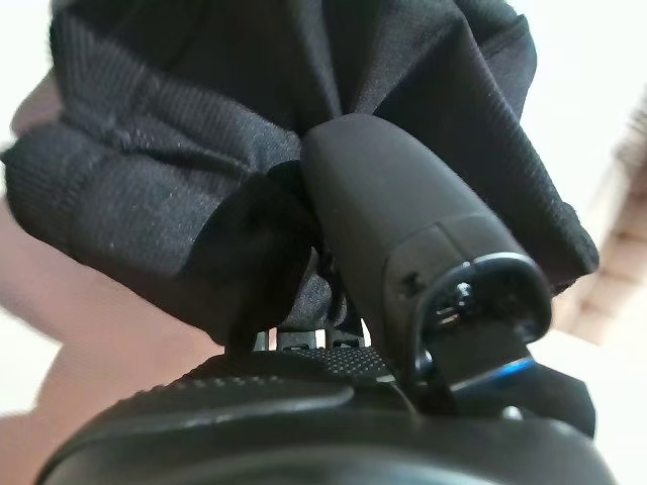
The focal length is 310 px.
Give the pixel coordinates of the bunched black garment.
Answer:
(203, 121)

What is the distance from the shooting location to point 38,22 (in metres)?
0.151
